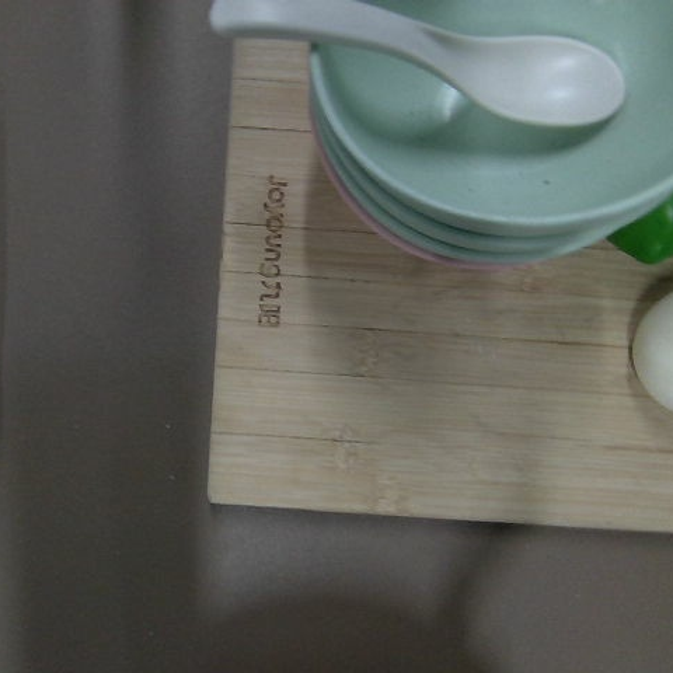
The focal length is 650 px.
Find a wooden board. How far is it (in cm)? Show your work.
Position in the image: (418, 380)
Opposite edges: (222, 271), (653, 298)
Span in the image = √((653 − 222)² + (298 − 271)²) = 432 px
Physical span ≈ 19.7 cm
Depth = focal length × physical span ÷ span in the image = 650 × 19.7 ÷ 432 = 29.6 cm
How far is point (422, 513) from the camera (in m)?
0.297
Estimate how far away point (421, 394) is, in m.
0.296
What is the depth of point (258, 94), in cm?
30.4
